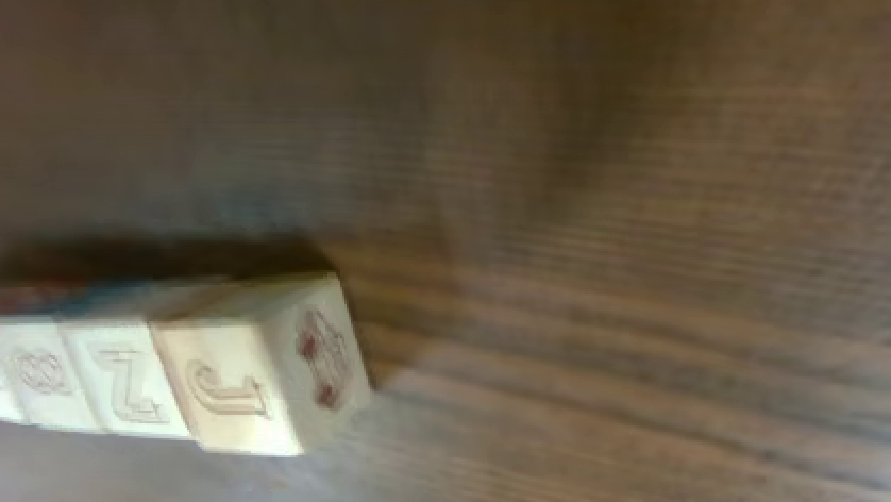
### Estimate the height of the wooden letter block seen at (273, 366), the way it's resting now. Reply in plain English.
In this pose, the height of the wooden letter block seen at (273, 366) is 3.0 centimeters.

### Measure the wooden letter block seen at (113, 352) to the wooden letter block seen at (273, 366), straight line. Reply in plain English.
A string stretched from the wooden letter block seen at (113, 352) to the wooden letter block seen at (273, 366) would measure 4.5 centimeters.

